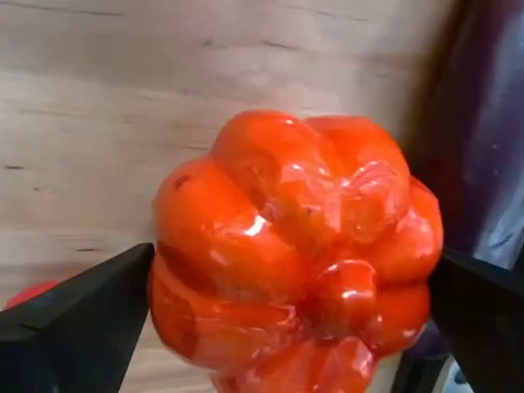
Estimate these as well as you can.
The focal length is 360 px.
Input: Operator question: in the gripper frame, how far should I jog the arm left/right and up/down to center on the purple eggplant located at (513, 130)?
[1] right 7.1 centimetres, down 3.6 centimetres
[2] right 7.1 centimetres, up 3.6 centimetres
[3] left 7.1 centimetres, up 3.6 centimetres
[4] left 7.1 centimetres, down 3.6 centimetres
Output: 2
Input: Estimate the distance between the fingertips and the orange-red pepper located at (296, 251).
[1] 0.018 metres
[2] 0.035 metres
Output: 2
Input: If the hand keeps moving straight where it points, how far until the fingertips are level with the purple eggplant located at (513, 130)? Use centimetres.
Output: 1.8 centimetres.
